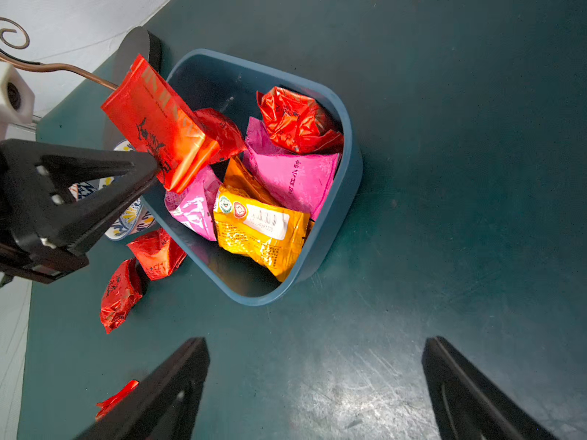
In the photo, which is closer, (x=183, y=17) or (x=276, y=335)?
(x=276, y=335)

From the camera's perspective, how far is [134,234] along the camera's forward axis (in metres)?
0.346

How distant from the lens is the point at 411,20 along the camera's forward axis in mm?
220

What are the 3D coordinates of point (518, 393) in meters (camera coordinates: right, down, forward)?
(0.148, 0.107, 0.157)

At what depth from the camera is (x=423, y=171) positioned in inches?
7.90

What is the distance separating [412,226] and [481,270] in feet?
0.181

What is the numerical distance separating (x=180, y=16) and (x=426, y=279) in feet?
1.710

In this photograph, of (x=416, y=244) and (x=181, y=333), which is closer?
(x=416, y=244)

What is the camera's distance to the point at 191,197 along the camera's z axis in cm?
23.6

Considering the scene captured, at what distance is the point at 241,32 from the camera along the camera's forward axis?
1.104ft

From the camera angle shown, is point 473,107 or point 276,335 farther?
point 276,335

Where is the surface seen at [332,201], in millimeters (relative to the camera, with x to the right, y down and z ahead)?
(27, -12, 164)

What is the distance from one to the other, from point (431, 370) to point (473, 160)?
6.24 inches

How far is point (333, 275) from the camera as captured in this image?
229mm

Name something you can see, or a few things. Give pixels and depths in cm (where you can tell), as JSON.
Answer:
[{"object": "flat red tea bag", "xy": [155, 118], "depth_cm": 18.8}, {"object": "storage box", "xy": [349, 182]}, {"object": "pink tea bags", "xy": [292, 178], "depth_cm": 20.7}, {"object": "yellow tea bag", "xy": [259, 228], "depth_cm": 20.3}]

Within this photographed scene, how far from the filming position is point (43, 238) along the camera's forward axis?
140 mm

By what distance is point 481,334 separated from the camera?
17.0 centimetres

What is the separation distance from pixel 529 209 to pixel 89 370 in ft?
1.989
